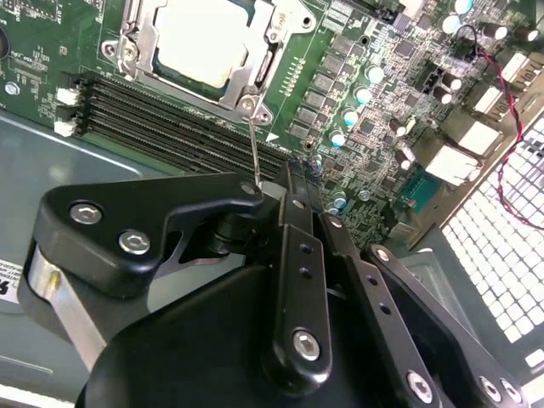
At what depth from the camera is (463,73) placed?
0.595 feet

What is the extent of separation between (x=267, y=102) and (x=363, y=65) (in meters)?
0.057

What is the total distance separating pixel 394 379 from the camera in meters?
0.063

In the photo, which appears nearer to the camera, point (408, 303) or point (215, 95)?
point (408, 303)

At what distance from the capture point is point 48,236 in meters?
0.068

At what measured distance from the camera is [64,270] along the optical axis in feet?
0.229

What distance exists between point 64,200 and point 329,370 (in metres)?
0.064

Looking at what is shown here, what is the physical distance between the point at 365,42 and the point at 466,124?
0.069m

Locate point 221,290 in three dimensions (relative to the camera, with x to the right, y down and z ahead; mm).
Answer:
(-11, 20, 75)

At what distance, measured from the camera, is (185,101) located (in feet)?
0.650

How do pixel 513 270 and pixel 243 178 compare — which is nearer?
pixel 243 178

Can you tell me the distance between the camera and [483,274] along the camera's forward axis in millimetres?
155

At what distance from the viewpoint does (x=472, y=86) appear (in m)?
0.185

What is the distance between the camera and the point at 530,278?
0.133 metres

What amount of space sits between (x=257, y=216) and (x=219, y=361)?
57 millimetres

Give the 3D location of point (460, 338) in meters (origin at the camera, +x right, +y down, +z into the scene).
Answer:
(0.051, 0.037, 0.090)

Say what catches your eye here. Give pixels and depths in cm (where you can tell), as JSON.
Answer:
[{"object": "cpu cover", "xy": [264, 71], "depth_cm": 18.5}, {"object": "thin wire locking lever", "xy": [253, 144]}]

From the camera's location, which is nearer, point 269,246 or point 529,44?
point 269,246
